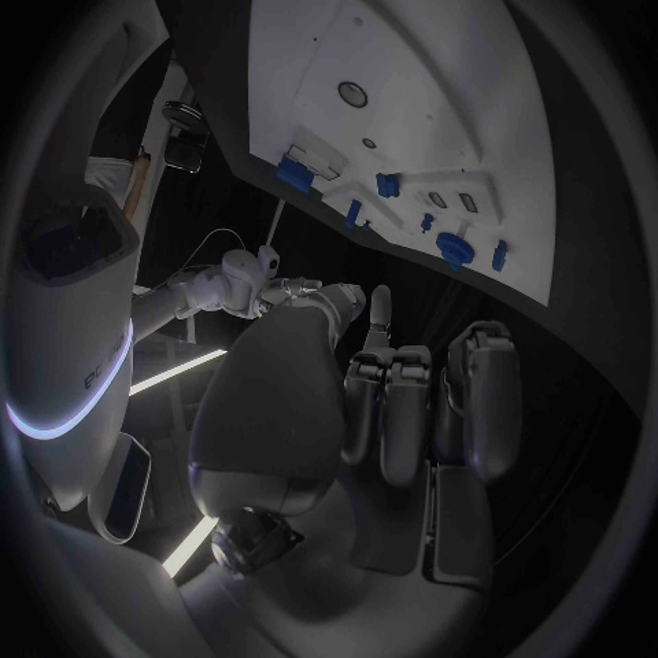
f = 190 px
Input: Which of the point at x=399, y=172 and the point at x=276, y=143 is the camera farther from?
Output: point at x=276, y=143
Input: Say the depth of the point at x=302, y=124. I need it in mm. Roughly is fine. Just the number.
Output: 154
Input: i need the depth for the point at x=490, y=276
I need it in mm. Roughly is fine. Just the number.
Output: 240
Input: Given the point at x=443, y=254 and the point at x=278, y=239, return the one farther from the camera.
Output: point at x=278, y=239
Input: Can you tell if the point at x=226, y=221 is more than 2000 mm away from the camera? Yes or no?
Output: no
